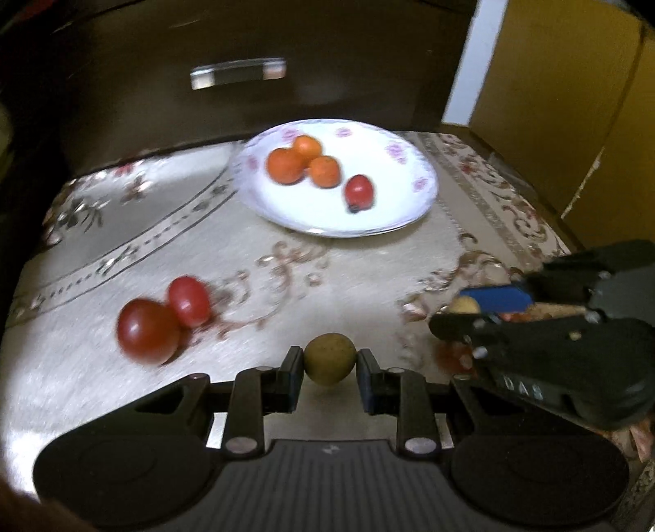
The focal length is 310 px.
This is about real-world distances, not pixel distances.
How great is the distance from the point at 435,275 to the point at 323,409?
0.440 feet

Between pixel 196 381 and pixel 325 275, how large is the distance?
14.3 cm

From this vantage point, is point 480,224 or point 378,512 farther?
point 480,224

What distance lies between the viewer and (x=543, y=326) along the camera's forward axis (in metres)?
0.10

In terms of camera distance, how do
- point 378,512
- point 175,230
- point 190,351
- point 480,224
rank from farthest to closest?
point 480,224, point 175,230, point 190,351, point 378,512

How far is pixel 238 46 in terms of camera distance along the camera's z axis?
21.9 centimetres

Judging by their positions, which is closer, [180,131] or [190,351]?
[190,351]

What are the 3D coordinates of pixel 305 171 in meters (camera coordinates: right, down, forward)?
(-0.024, -0.109, 0.279)

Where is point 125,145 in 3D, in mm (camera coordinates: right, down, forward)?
(-228, -155, 256)

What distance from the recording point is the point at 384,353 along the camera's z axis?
7.45 inches

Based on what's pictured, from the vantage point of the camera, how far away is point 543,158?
593 millimetres

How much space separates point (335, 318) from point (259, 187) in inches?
5.31

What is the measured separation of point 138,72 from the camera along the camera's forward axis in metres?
0.20

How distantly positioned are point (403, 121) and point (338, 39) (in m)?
0.15

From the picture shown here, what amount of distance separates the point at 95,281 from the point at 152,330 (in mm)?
105

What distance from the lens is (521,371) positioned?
91 millimetres

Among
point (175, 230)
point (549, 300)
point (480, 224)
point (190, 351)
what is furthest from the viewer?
point (480, 224)

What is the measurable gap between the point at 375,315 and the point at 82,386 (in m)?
0.21

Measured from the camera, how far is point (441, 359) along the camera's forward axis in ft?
0.62

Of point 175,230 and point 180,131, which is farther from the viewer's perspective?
point 180,131

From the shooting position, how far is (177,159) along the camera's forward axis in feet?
0.93

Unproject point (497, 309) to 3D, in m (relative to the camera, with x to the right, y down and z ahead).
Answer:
(0.100, 0.015, 0.162)

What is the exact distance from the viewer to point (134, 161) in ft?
0.91
